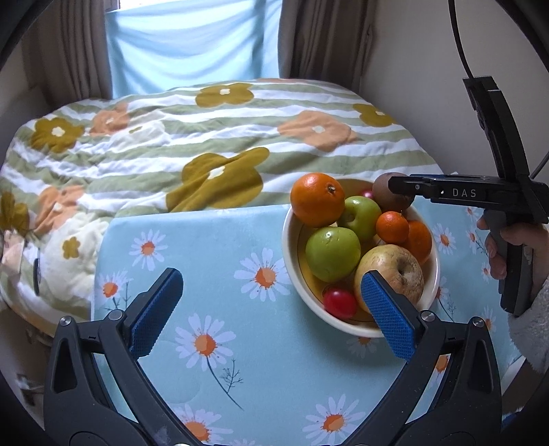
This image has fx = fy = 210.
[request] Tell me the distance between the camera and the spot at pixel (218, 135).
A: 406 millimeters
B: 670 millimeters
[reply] B
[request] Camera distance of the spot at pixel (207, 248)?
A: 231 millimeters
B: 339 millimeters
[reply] A
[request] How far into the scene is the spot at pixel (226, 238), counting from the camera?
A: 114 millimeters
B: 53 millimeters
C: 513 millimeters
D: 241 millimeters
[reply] D
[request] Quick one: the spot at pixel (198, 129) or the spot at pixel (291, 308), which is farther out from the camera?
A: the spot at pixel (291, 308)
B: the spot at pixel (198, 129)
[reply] B
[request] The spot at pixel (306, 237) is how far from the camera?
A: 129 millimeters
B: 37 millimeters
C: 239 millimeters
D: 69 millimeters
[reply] C
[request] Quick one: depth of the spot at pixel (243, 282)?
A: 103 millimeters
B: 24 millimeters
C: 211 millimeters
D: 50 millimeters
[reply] C
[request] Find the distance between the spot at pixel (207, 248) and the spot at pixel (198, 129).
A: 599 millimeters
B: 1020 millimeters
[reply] A
